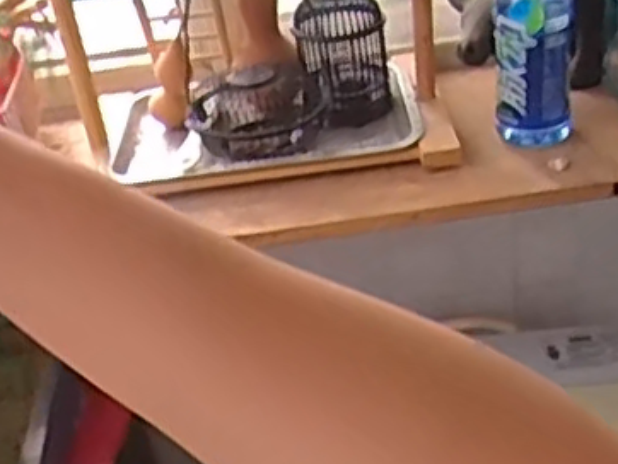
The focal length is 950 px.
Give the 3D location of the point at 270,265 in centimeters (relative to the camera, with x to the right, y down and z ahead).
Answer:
(-1.1, 1.0, 27.8)

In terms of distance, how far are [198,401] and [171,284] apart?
3.8 cm

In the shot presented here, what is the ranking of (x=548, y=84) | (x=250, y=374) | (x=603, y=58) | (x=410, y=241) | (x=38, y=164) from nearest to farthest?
(x=38, y=164) < (x=250, y=374) < (x=548, y=84) < (x=603, y=58) < (x=410, y=241)

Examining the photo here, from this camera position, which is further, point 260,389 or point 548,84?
point 548,84

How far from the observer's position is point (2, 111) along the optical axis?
0.865 m

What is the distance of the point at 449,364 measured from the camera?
0.973 feet

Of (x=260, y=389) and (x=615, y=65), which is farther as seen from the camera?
(x=615, y=65)

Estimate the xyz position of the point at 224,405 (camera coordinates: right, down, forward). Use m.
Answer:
(-0.024, 0.050, 0.276)

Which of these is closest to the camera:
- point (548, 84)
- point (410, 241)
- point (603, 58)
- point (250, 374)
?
point (250, 374)

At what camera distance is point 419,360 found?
0.962 ft

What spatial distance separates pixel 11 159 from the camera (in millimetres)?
243

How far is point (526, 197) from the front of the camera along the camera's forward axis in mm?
807

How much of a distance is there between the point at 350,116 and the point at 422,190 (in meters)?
0.132

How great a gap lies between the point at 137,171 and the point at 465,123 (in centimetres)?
32.6

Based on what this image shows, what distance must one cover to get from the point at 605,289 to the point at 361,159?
1.627ft

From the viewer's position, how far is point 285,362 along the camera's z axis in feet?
0.898

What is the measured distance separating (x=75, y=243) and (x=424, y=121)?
2.204 ft

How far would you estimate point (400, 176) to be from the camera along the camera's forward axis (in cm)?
86.1

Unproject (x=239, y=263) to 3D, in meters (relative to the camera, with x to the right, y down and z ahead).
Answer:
(-0.020, 0.009, 0.273)

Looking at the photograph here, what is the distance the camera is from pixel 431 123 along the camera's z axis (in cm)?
88.6

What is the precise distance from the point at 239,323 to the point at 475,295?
37.03 inches

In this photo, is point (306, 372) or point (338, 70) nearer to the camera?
point (306, 372)

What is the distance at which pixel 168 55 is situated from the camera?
36.16 inches
